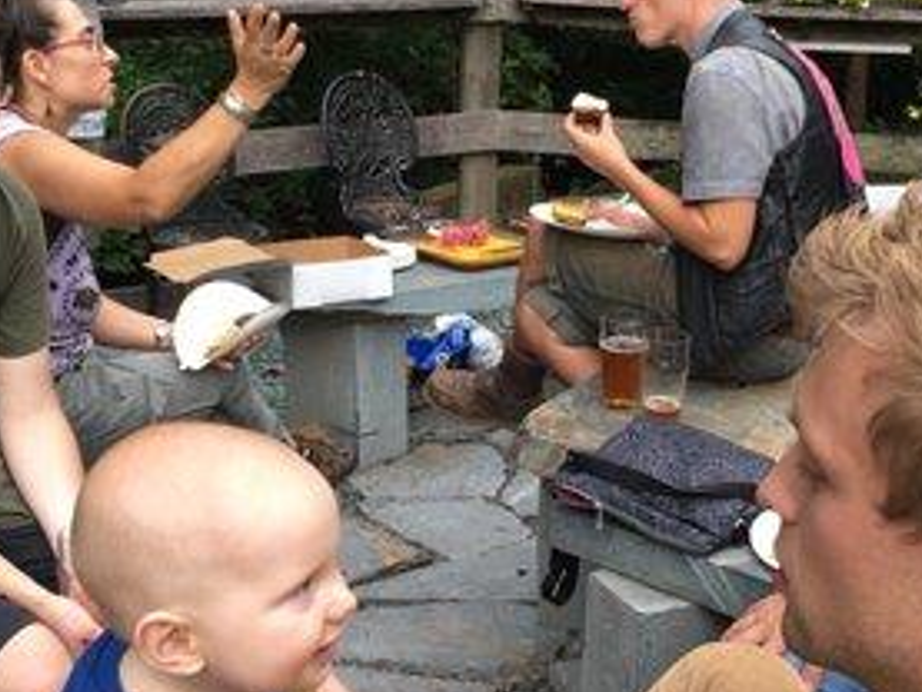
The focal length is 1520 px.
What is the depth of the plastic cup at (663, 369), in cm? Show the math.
Endpoints: (671, 324), (662, 415)
True size ≈ 22.0 cm
Size in the image = sqrt((671 - 662)^2 + (415 - 324)^2) = 91 px
Depth = focal length * true size / size in the image = 1520 * 22.0 / 91 = 367.5 cm
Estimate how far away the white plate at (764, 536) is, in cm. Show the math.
Endpoints: (771, 509), (768, 570)
True size ≈ 11.5 cm
Size in the image = sqrt((771 - 768)^2 + (570 - 509)^2) = 61 px
Depth = focal length * true size / size in the image = 1520 * 11.5 / 61 = 286.6 cm
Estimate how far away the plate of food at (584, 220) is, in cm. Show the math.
Endpoints: (527, 212), (653, 224)
True size ≈ 36.1 cm
Size in the image = sqrt((653 - 527)^2 + (224 - 212)^2) = 127 px
Depth = focal length * true size / size in the image = 1520 * 36.1 / 127 = 432.1 cm
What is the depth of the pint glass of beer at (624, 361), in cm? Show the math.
Endpoints: (624, 312), (624, 410)
True size ≈ 22.7 cm
Size in the image = 410 - 312 = 98 px
Depth = focal length * true size / size in the image = 1520 * 22.7 / 98 = 352.1 cm
